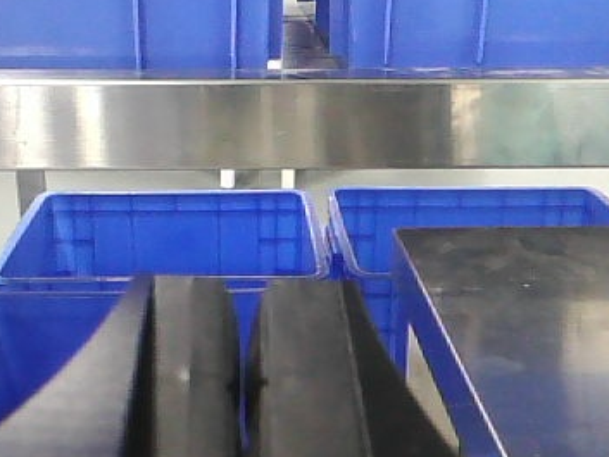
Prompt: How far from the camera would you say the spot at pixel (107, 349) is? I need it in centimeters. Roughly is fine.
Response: 10 cm

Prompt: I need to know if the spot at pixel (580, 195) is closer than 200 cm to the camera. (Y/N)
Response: Y

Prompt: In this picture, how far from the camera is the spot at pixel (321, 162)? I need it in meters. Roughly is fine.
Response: 0.56 m

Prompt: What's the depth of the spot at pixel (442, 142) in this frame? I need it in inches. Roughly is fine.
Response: 22 in

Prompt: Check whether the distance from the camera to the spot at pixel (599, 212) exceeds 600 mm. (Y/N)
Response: Y

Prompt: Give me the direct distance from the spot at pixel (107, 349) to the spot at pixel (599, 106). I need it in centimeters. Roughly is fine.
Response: 53 cm

